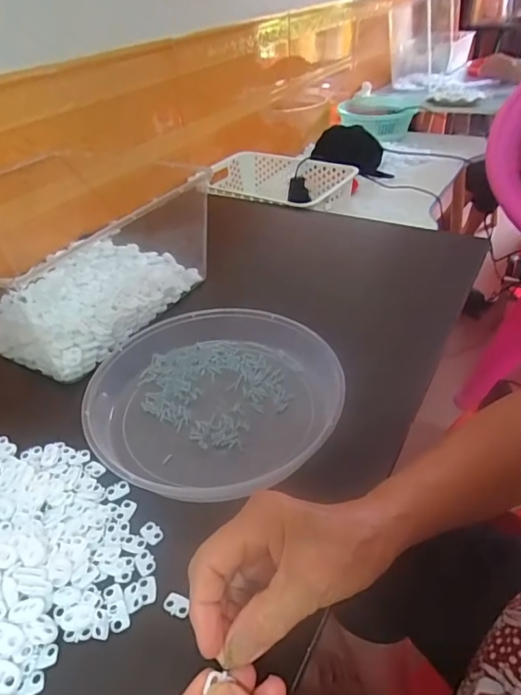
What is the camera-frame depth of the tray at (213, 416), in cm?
44.8
